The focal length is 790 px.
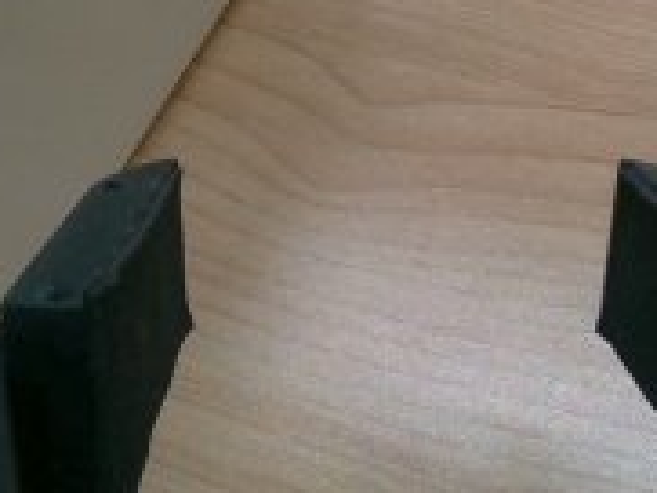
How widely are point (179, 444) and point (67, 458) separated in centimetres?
8.8

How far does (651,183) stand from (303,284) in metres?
0.090

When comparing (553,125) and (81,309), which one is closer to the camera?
(81,309)

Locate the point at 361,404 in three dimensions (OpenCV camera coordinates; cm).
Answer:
(0.6, 3.0, 15.7)

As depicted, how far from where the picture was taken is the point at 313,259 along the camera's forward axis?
0.560 ft

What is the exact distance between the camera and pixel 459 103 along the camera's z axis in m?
0.184

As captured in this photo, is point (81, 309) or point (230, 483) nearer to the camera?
point (81, 309)

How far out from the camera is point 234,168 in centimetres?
18.3

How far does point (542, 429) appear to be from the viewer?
0.493ft

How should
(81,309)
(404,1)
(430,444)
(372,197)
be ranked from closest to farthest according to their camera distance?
(81,309) → (430,444) → (372,197) → (404,1)

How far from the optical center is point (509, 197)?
172 millimetres

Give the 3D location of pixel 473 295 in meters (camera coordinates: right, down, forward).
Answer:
(0.030, 0.010, 0.163)

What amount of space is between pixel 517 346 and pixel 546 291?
0.043 ft

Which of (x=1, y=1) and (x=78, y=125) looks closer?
(x=1, y=1)

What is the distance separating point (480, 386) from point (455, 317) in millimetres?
15

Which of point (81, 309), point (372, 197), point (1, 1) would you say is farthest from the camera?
point (372, 197)

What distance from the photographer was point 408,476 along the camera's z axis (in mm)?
150

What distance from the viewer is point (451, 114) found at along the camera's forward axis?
18.3 cm

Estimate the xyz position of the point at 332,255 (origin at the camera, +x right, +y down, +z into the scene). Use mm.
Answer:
(1, 2, 171)

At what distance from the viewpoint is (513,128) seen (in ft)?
0.587

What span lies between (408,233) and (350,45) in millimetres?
55

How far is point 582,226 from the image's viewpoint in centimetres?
16.7

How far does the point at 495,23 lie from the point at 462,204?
0.052 metres
